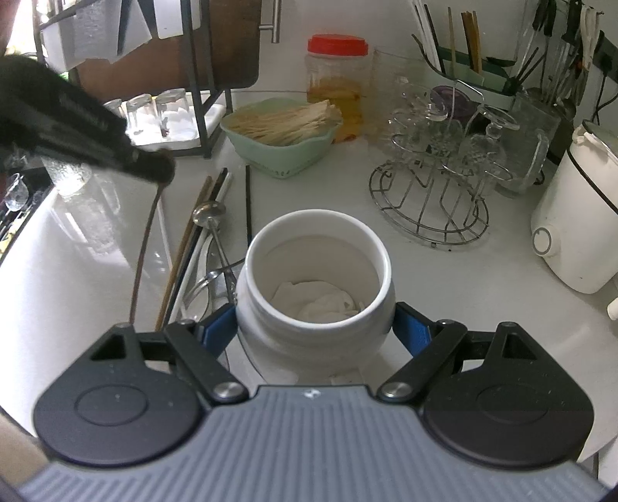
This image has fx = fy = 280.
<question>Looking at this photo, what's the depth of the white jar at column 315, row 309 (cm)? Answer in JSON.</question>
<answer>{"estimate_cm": 14.4}</answer>
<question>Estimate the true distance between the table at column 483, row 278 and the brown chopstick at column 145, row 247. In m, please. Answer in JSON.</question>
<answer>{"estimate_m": 0.370}</answer>
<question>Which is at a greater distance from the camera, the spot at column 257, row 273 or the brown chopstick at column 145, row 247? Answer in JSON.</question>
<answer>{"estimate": "brown chopstick at column 145, row 247"}</answer>
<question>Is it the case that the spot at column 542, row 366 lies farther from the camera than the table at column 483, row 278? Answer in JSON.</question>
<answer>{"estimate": false}</answer>
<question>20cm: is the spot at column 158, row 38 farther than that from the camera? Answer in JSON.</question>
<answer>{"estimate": true}</answer>
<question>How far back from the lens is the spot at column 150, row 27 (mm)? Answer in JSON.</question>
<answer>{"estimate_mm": 255}</answer>
